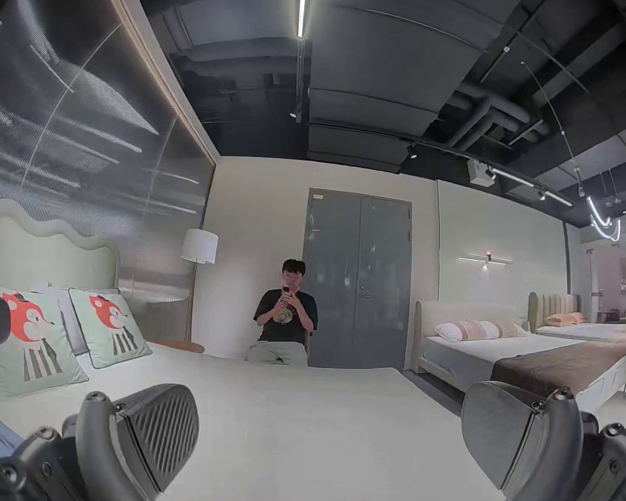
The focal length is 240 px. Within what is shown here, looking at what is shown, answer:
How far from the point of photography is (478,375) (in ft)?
4.851

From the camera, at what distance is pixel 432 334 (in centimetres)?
262.0

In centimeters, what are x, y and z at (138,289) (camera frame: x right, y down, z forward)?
(-152.0, 30.2, 173.5)

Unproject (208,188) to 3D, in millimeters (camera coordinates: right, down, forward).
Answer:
(-1473, -884, 3154)

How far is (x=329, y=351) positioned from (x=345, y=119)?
8.996 feet

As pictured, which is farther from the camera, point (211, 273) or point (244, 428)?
point (211, 273)

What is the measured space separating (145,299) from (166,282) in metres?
0.411

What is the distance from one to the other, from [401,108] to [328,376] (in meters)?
2.427

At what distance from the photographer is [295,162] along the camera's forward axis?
3282mm

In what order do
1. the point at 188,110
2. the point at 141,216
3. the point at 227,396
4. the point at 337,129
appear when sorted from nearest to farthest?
1. the point at 227,396
2. the point at 141,216
3. the point at 188,110
4. the point at 337,129

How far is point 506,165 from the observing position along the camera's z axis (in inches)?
131.07

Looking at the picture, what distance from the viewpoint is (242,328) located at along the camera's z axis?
2782 millimetres

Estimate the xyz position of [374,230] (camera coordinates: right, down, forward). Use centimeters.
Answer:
(80.9, -27.4, 313.1)

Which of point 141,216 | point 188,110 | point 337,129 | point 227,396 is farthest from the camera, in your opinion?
point 337,129

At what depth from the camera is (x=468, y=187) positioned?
3295mm

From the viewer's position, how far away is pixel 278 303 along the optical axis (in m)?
1.860

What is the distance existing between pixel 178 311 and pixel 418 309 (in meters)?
2.942

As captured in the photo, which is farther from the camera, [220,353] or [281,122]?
[281,122]

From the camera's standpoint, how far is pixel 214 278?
114.25 inches

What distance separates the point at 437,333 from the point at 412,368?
599 mm

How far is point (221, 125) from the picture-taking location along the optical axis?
3465 mm

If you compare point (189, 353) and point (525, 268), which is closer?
point (189, 353)

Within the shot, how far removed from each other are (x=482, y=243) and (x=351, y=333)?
8.077 feet
